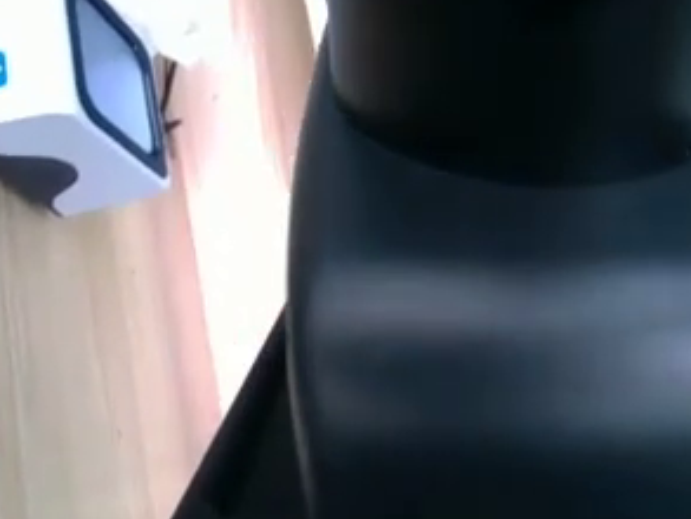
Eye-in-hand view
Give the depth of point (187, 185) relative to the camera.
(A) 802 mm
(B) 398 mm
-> (A)
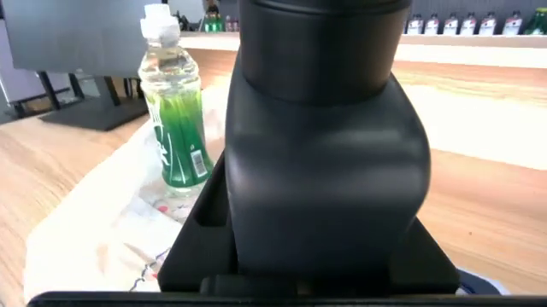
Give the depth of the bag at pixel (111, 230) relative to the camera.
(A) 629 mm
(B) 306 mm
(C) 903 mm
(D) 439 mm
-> (B)
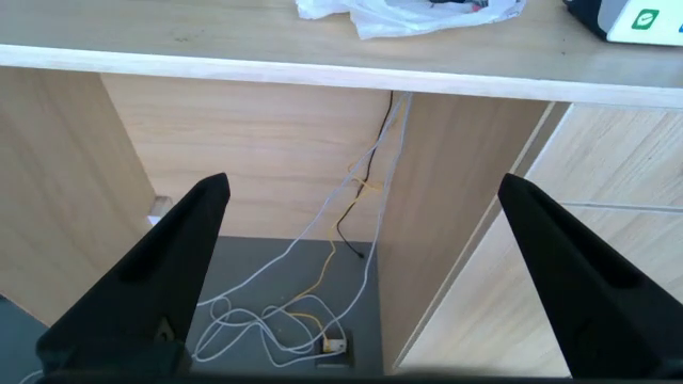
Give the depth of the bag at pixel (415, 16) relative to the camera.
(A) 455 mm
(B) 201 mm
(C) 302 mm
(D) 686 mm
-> (C)
